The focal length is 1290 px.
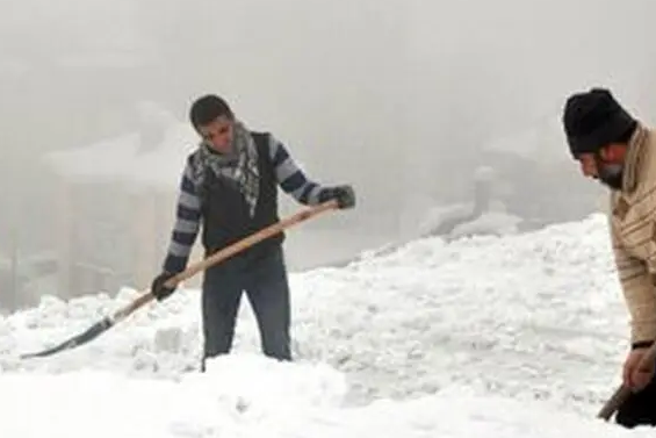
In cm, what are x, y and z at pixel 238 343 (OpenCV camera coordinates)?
(-69, 96, 989)

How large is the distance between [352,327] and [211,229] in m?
3.41

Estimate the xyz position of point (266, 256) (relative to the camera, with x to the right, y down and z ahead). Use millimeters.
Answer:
(-344, 208, 7223)

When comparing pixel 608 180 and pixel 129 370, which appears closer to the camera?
pixel 608 180

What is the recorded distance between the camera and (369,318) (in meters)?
10.8

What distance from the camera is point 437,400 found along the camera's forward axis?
5.68 meters

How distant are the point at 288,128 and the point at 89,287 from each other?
12.2m

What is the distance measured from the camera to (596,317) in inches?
422

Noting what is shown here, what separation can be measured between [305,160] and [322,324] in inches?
1298

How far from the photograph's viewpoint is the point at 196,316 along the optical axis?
35.7ft

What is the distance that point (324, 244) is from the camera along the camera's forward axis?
39.6 m

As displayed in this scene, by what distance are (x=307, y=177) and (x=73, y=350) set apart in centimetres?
339

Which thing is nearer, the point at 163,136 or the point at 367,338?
the point at 367,338

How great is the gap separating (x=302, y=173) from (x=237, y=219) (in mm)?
449

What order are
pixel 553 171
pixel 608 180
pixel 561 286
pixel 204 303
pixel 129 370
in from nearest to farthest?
pixel 608 180, pixel 204 303, pixel 129 370, pixel 561 286, pixel 553 171

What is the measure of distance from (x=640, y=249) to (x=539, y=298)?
625 centimetres

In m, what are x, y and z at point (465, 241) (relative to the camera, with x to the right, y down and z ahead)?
(1.49, 0.25, 14.27)

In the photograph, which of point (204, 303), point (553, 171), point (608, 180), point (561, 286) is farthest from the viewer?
point (553, 171)

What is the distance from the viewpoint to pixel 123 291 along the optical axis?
1352cm

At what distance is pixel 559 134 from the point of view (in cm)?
4233

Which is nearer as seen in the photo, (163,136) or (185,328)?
(185,328)

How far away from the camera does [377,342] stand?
10048mm

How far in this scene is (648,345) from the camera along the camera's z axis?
17.5 feet
